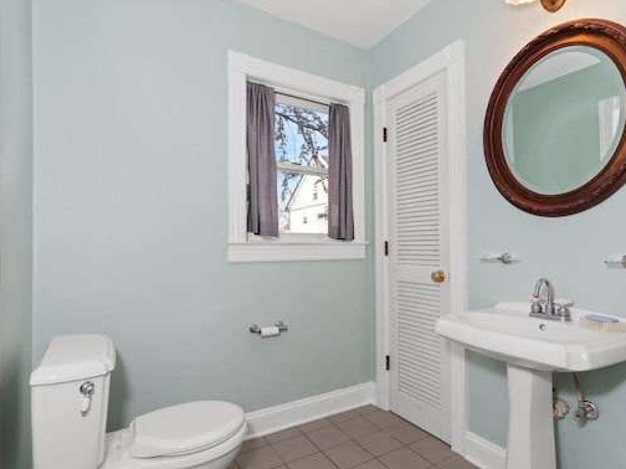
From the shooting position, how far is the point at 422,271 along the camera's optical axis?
7.18 ft

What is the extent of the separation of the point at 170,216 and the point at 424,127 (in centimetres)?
156

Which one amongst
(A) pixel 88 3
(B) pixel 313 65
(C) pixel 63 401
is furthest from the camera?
(B) pixel 313 65

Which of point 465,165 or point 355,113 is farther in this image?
point 355,113

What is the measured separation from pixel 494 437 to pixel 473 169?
4.56 ft

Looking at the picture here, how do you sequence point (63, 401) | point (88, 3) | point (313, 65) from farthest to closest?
point (313, 65) → point (88, 3) → point (63, 401)

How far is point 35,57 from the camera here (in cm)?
175

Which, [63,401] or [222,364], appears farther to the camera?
[222,364]

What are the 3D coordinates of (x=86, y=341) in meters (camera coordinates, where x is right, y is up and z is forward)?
(-0.91, -0.44, 1.54)

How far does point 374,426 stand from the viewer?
2.26 metres

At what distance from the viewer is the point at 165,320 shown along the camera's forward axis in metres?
2.00

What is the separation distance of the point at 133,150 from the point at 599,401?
241 cm

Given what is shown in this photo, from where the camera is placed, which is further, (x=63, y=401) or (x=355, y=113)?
(x=355, y=113)

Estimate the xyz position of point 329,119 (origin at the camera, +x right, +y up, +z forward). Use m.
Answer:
(0.13, 0.80, 2.54)

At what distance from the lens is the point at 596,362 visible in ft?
3.43

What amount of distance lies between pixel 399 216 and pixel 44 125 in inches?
76.5

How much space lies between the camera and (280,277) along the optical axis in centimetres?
232

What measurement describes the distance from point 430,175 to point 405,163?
24cm

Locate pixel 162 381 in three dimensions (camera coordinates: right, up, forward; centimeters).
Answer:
(-79, -78, 198)

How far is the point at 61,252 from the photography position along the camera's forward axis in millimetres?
1784

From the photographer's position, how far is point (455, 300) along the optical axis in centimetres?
196

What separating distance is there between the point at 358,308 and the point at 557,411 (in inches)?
53.9

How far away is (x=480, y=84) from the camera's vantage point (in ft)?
6.06
